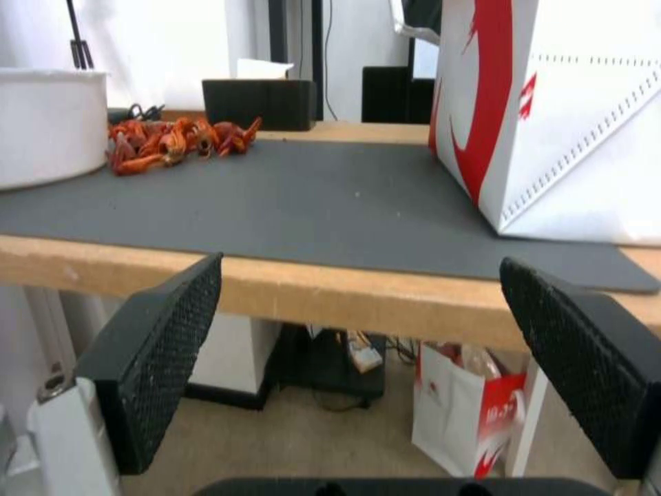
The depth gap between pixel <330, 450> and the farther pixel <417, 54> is 48.4 inches.
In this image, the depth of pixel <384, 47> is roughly 98.0 inches.
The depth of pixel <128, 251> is 9.8 inches.
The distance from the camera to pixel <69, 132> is 15.0 inches.
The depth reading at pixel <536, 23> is 8.4 inches.
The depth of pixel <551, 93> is 8.8 inches.
